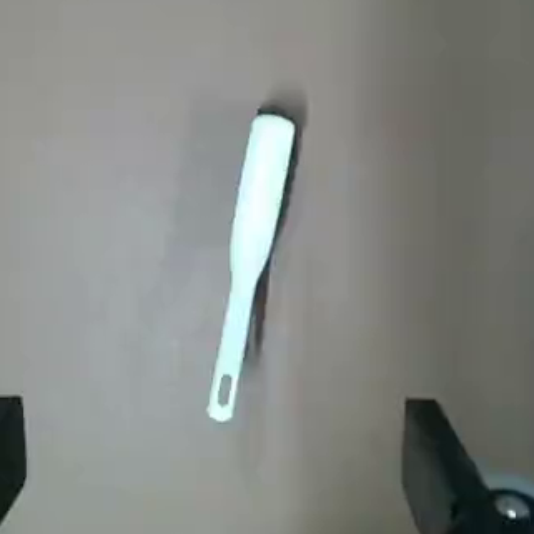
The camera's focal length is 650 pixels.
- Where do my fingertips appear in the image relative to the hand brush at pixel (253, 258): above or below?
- below
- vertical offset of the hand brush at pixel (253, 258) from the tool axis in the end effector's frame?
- 0.059 m down
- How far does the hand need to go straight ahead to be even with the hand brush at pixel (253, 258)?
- approx. 0.441 m
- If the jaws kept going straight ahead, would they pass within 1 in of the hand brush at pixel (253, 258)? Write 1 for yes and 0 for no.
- 0
